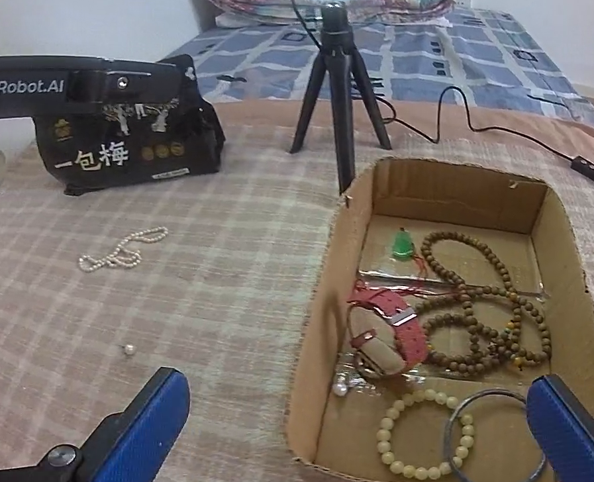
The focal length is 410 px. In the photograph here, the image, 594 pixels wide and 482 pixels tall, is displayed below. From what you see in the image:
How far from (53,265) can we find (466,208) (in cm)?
43.1

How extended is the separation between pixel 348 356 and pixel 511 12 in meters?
1.620

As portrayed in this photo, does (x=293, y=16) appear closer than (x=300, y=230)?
No

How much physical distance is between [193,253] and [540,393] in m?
0.336

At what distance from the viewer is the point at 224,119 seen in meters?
0.584

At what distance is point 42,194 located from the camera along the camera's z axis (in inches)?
19.80

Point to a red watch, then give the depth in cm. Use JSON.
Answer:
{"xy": [404, 329], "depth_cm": 22.6}

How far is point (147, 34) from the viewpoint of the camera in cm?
91.9

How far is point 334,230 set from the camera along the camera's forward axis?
0.286 metres

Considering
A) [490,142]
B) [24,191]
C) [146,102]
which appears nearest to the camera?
[146,102]

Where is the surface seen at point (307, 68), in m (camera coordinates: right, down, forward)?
(0.013, -0.342, 0.760)

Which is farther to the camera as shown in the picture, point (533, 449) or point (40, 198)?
point (40, 198)

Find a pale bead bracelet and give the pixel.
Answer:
(424, 432)

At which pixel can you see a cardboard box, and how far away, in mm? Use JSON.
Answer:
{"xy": [576, 283], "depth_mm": 235}

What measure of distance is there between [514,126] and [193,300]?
18.78 inches

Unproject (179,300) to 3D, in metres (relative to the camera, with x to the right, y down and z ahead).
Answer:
(-0.102, 0.050, 0.339)

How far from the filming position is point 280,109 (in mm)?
591

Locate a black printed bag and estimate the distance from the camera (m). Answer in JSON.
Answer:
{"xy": [129, 147], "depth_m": 0.457}

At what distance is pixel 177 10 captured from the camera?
3.357 feet

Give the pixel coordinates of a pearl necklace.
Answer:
(123, 250)

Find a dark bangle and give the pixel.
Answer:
(497, 438)

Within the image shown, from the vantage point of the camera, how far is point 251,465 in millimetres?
230

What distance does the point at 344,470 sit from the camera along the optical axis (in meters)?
0.215
